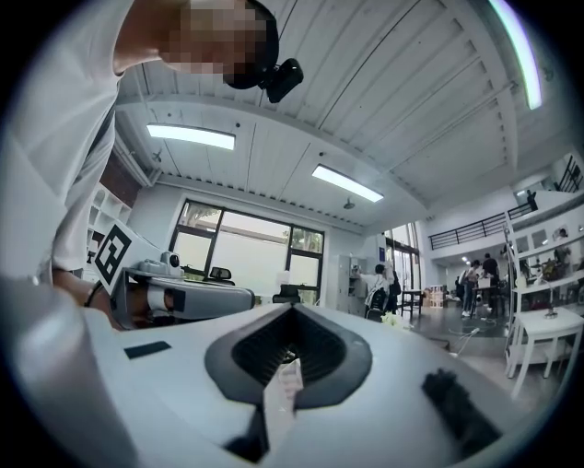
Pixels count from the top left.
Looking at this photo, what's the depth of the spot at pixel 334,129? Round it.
1.4 metres
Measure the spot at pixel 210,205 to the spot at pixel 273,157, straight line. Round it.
2.0 metres
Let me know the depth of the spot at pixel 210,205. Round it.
2.9 metres
